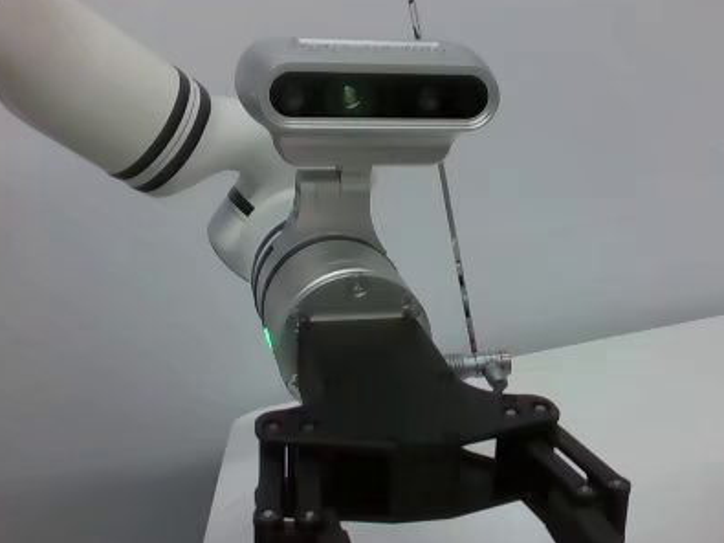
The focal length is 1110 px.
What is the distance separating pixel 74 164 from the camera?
83.2 cm

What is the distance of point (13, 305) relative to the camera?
2.804 feet

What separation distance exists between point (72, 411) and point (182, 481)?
101 mm

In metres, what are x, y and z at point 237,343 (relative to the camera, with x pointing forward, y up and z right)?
(0.863, -0.056, -0.096)

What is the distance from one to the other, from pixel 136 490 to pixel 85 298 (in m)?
0.160

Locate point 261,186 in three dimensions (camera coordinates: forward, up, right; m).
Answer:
(0.580, 0.044, -0.052)

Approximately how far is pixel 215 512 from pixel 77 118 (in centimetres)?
30.7

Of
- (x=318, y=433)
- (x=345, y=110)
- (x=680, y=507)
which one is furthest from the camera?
(x=680, y=507)

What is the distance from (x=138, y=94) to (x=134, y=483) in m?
0.445

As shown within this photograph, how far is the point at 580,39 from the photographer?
0.816m

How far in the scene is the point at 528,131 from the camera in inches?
32.66

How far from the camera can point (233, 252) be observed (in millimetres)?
583

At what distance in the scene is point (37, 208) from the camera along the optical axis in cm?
83.9

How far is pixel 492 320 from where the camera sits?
85.9cm

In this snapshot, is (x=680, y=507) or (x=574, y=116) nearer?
(x=680, y=507)

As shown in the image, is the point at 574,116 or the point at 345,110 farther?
the point at 574,116

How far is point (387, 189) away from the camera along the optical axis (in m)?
0.836

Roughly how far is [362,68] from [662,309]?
50.2 cm

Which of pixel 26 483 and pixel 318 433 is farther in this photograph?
pixel 26 483

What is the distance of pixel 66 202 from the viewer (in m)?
0.838

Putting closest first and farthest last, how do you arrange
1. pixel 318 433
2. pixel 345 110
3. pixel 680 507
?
pixel 318 433
pixel 345 110
pixel 680 507

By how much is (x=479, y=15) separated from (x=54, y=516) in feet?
1.671

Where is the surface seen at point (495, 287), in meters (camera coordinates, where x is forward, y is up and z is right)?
(0.854, -0.012, 0.104)
